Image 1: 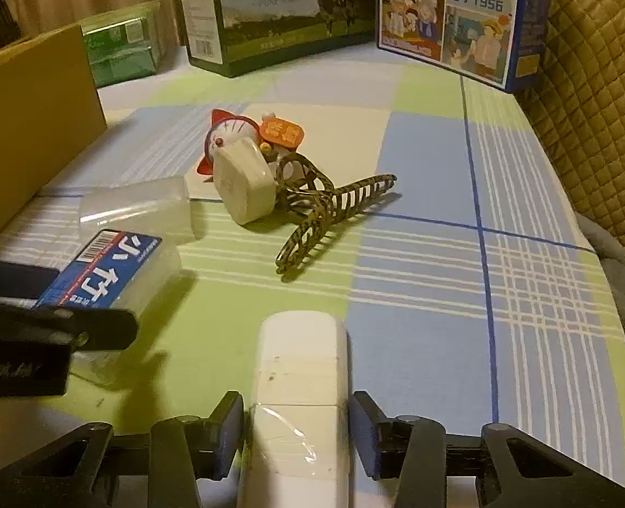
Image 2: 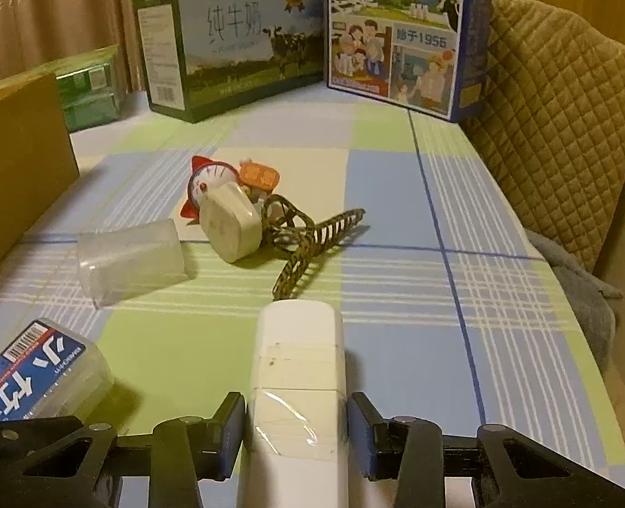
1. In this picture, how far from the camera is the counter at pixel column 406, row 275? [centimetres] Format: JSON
{"result_cm": 27.4}
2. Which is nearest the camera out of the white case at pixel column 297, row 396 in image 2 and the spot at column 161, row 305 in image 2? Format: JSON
{"result": "white case at pixel column 297, row 396 in image 2"}
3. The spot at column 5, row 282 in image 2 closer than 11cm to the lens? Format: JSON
{"result": false}
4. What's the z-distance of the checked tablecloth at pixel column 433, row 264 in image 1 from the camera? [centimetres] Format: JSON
{"result_cm": 23.1}
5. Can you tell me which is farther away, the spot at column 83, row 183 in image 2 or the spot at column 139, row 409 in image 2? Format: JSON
{"result": "spot at column 83, row 183 in image 2"}
